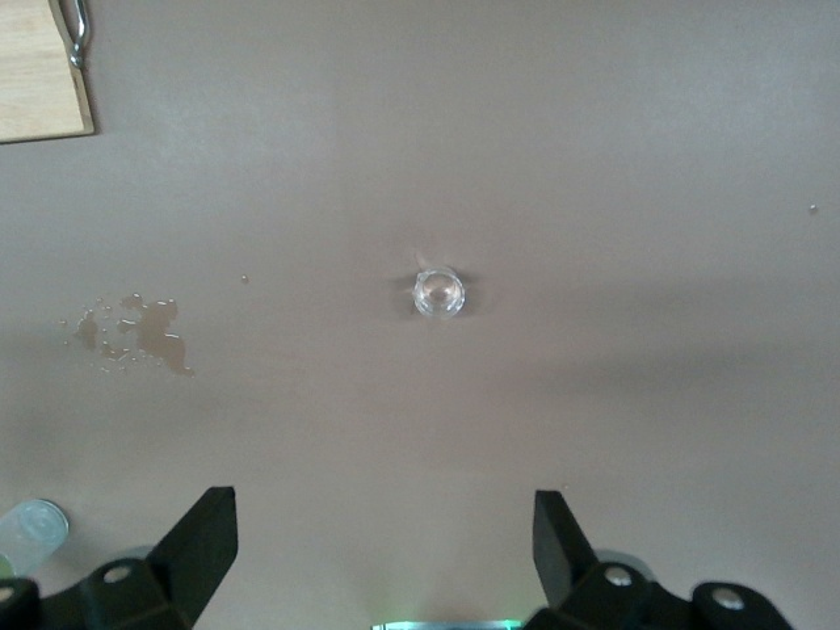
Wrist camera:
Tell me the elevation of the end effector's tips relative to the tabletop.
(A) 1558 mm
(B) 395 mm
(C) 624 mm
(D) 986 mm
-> (B) 395 mm
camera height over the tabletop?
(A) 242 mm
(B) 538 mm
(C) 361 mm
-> (B) 538 mm
